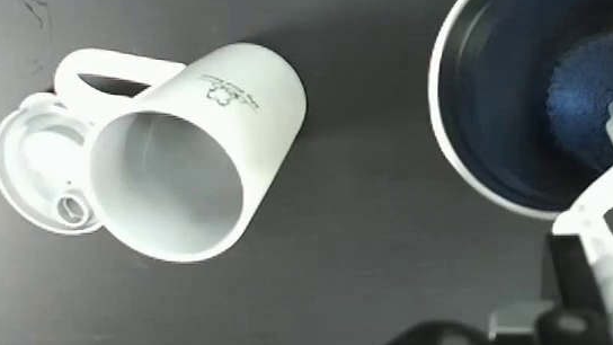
Camera distance of the spot at 87,272?

62.6 cm

What's the distance to the spot at 289,229 from the camera position?

56.6 cm

Along the viewing direction, how far away is the spot at 308,197?

55.1 cm

Tell me if the spot at 108,12 is nearer to the camera than 90 cm. (yes/no)

yes

